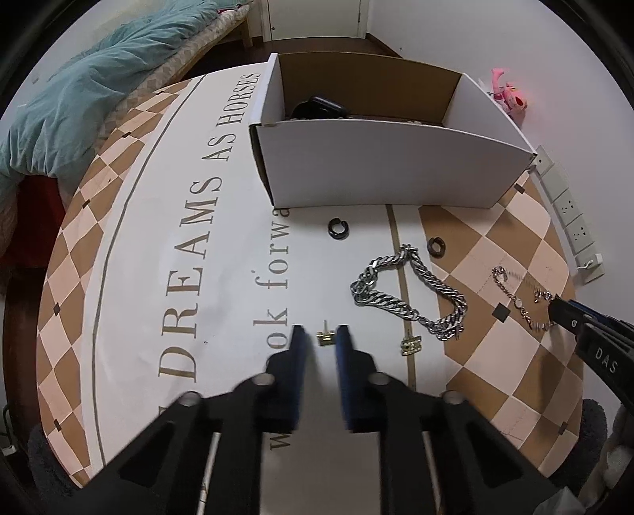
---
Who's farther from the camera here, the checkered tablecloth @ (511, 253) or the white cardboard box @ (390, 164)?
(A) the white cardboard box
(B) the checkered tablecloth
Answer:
B
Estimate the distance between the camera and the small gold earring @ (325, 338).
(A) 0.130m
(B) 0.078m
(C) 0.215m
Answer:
A
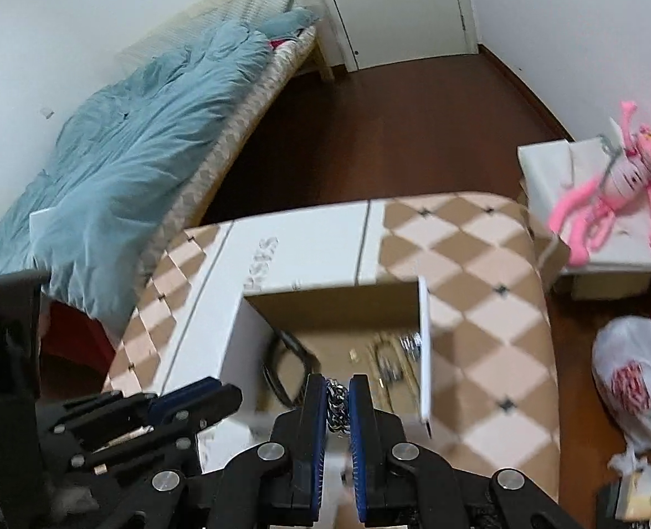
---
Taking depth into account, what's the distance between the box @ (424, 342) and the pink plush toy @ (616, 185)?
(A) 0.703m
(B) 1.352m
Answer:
A
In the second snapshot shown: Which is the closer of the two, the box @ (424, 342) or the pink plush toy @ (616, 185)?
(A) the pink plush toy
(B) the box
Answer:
B
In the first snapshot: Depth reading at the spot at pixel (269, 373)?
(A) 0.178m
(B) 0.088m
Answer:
B
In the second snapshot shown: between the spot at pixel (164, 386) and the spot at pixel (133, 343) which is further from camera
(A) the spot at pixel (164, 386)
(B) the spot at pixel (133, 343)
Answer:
B
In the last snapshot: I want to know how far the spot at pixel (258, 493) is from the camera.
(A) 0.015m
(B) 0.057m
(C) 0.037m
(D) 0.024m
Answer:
B
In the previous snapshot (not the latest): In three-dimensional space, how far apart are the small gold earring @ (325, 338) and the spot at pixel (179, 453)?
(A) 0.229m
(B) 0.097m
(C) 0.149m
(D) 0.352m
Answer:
B
